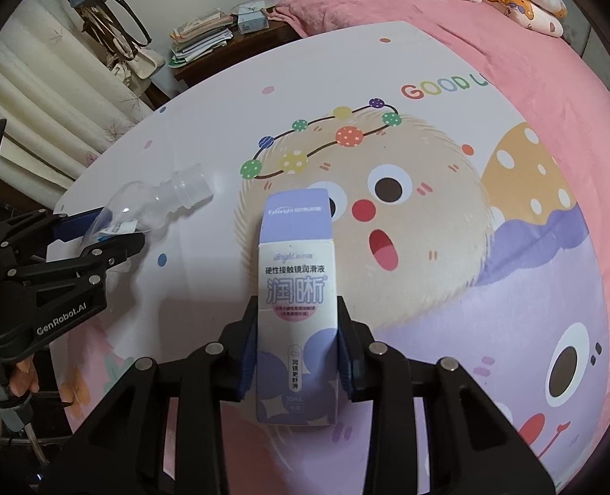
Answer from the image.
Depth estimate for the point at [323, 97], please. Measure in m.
Around 0.185m.
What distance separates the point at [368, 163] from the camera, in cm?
15.6cm from the camera.
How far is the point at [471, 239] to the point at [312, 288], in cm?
Looks like 10.6cm.
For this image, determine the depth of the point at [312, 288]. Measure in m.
Maybe 0.104m.
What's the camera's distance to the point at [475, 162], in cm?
Looks like 14.0cm.
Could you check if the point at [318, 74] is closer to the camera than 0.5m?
Yes
